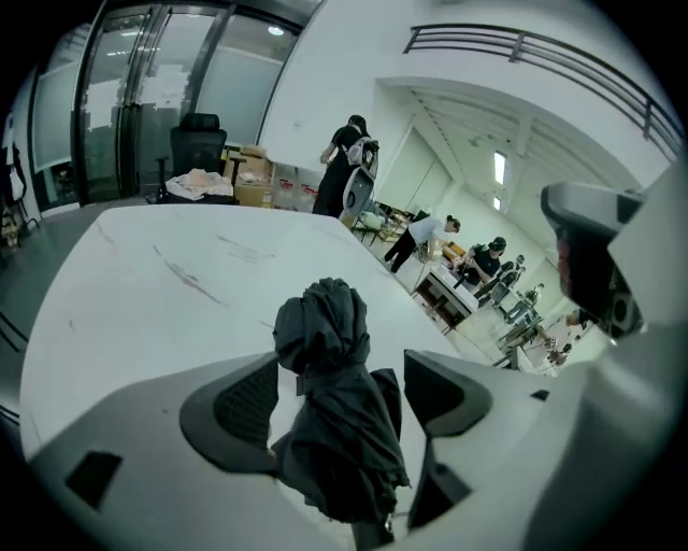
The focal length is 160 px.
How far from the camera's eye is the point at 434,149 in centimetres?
309.0

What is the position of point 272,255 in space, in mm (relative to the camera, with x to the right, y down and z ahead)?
(-132, -36, 285)

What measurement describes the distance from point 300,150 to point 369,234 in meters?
2.174

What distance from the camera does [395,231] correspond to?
3.948 m

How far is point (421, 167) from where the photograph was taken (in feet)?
11.094

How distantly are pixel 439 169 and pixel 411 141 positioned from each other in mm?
1759

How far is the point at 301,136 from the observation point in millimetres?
1669

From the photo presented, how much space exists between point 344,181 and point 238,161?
90.1cm

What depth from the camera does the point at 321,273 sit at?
1.005 ft

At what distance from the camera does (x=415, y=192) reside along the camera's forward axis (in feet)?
12.992

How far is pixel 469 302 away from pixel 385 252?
2.085 m

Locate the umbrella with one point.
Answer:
(332, 420)

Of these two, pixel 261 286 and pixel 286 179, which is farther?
pixel 286 179

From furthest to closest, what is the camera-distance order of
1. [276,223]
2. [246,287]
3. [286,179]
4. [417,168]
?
1. [417,168]
2. [286,179]
3. [276,223]
4. [246,287]

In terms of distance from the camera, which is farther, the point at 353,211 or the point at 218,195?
the point at 353,211

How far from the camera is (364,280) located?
0.347m

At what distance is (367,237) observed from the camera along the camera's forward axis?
3303mm

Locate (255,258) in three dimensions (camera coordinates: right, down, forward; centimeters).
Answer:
(-15.3, -2.8, 26.0)
